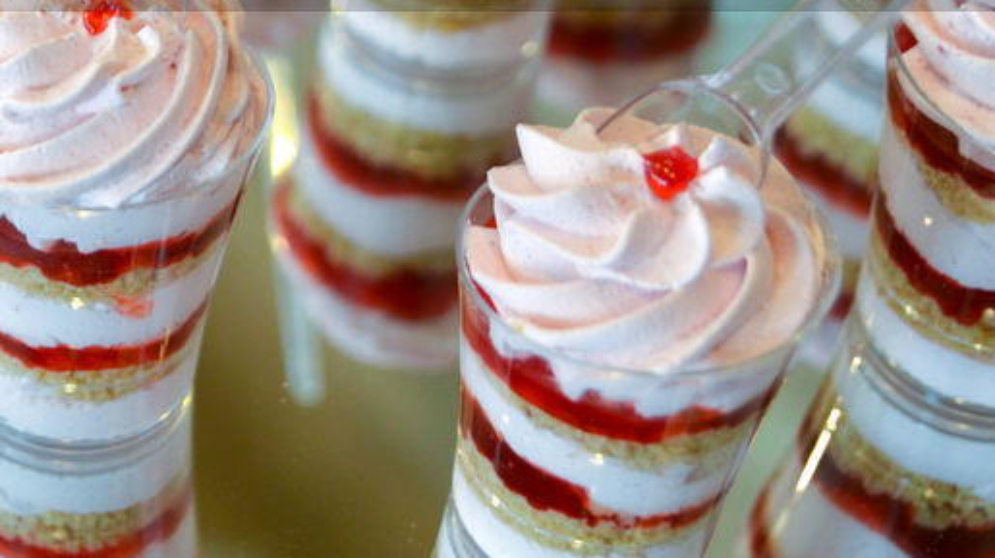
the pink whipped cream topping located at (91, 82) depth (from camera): 48.0 cm
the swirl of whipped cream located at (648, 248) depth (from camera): 45.9 cm
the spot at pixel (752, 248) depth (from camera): 45.9 cm
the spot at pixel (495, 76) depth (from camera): 59.2 cm
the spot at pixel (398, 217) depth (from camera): 56.7 cm
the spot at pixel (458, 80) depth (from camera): 59.1 cm
